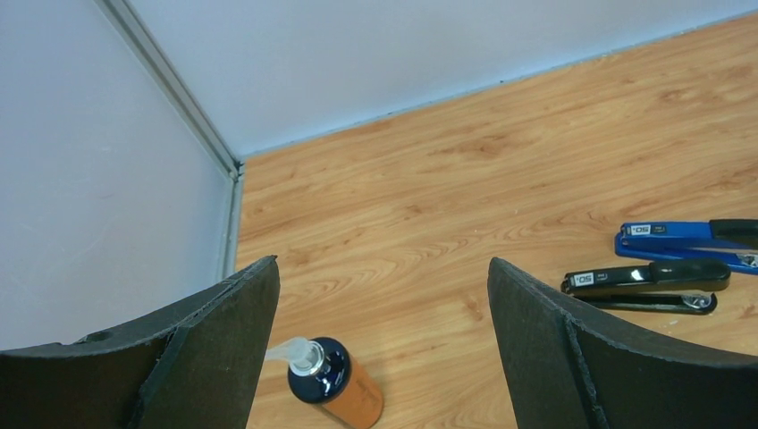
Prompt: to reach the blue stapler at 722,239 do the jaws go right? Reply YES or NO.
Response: YES

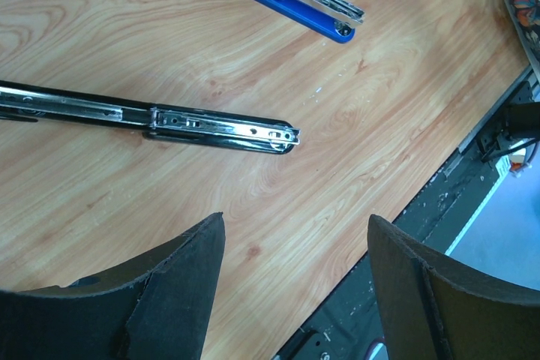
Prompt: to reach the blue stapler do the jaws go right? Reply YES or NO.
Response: YES

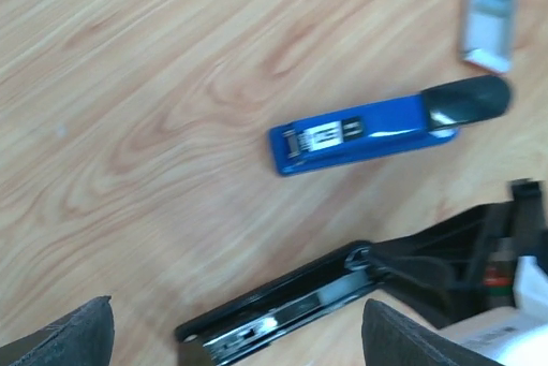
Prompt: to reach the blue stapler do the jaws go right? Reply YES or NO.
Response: YES

